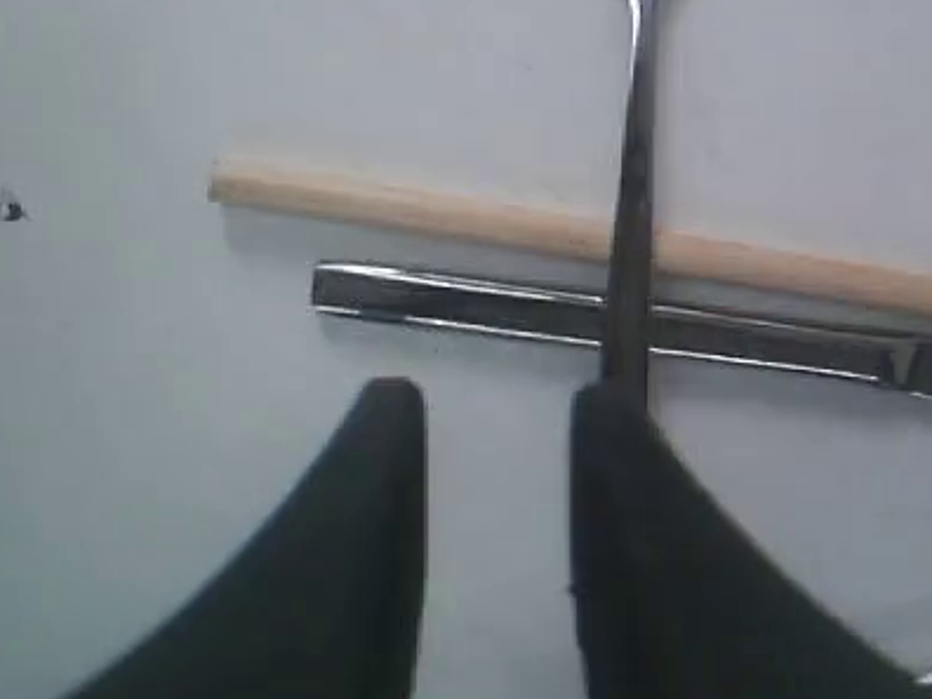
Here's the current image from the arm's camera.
Question: So how far away from us is the chopstick located at 756,264 in this picture? Tell me briefly.
Answer: Somewhere near 22.2 cm.

Question: how much do we shift the wrist sideways to center the fingers on the chopstick located at 756,264
Tell me briefly.
Answer: Around 5.3 cm to the right.

